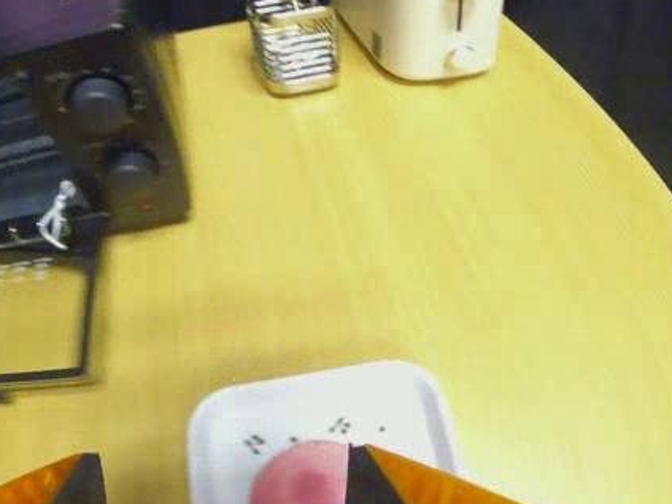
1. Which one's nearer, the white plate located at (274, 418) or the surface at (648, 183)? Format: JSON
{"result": "white plate located at (274, 418)"}
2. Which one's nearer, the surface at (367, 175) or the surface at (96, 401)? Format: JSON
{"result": "surface at (96, 401)"}
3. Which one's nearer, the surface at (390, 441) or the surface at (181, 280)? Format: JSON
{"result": "surface at (390, 441)"}
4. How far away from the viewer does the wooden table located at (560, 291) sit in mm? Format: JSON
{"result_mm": 357}
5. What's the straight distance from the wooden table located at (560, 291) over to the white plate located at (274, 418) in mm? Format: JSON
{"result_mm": 224}
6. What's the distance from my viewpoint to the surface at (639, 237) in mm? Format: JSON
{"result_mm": 381}
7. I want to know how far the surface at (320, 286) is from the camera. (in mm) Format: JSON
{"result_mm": 364}
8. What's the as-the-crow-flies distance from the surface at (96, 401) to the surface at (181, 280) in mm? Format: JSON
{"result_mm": 119}
